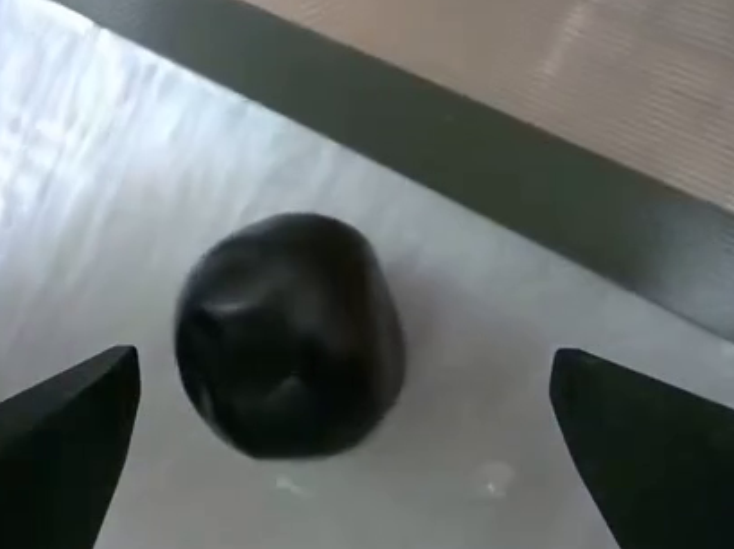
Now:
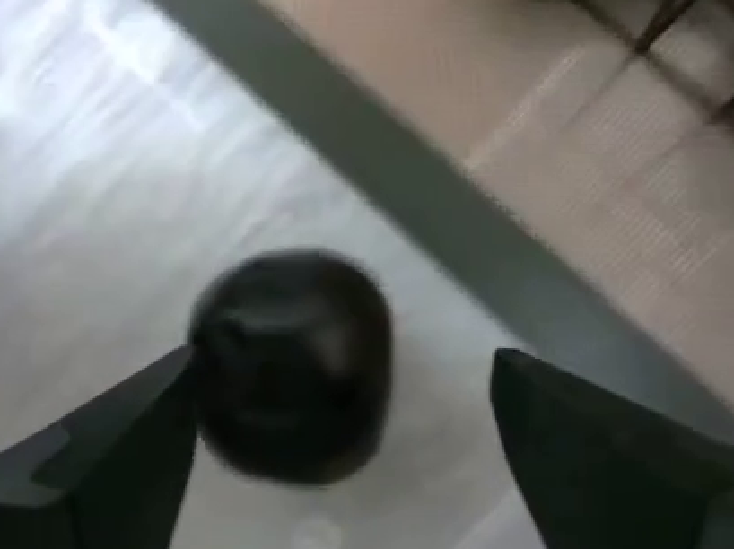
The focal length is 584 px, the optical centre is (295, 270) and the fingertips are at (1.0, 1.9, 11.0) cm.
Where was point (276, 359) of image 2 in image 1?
[251, 341]
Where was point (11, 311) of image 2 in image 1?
[62, 349]
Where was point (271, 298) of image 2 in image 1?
[238, 278]
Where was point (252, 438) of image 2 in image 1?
[253, 424]
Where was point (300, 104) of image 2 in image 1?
[255, 75]
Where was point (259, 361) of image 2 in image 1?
[233, 347]
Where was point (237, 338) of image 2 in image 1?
[207, 326]
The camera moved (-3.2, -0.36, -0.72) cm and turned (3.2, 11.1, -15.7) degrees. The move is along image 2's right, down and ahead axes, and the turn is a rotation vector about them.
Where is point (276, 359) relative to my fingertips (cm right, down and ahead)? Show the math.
In image 1: (251, 341)
Lens distortion: small
With the camera's turn undone = (251, 341) rotated by (-3.2, -11.1, 15.7) degrees = (111, 346)
Shift in x = 111 - 276 = -165 px
Pixels from centre = 111 - 295 = -184 px
Depth = (focal length * move right - pixels from centre * move ahead) / shift = (584 * (-3.2) - (-184) * (-0.72)) / (-165) = (-1868.8 - 132.48) / (-165) = -2001.28 / (-165) = 12.1 cm
Right of the camera = (x - centre x) * depth / focal length = (276 - 295) * 12.1 / 584 = -0.4 cm
Down from the camera = (y - centre y) * depth / focal length = (359 - 270) * 12.1 / 584 = 1.8 cm
From the fingertips = (right, down, depth) - fingertips = (-0.4, 1.8, 12.1) - (1.0, 1.9, 11.0) = (-1.4, -0.1, 1.1) cm
Between the fingers? maybe
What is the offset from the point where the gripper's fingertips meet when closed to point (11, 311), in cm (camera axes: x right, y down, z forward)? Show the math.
In image 1: (62, 349)
Lens distortion: small
With the camera's turn undone = (62, 349) rotated by (-3.2, -11.1, 15.7) degrees = (-103, 302)
Shift in x = -103 - 11 = -114 px
Pixels from centre = -103 - 295 = -398 px
Depth = (focal length * move right - pixels from centre * move ahead) / shift = (584 * (-3.2) - (-398) * (-0.72)) / (-114) = (-1868.8 - 286.56) / (-114) = -2155.36 / (-114) = 18.9 cm
Right of the camera = (x - centre x) * depth / focal length = (11 - 295) * 18.9 / 584 = -9.2 cm
Down from the camera = (y - centre y) * depth / focal length = (311 - 270) * 18.9 / 584 = 1.3 cm
From the fingertips = (right, down, depth) - fingertips = (-9.2, 1.3, 18.9) - (1.0, 1.9, 11.0) = (-10.2, -0.6, 7.9) cm
Between the fingers? no
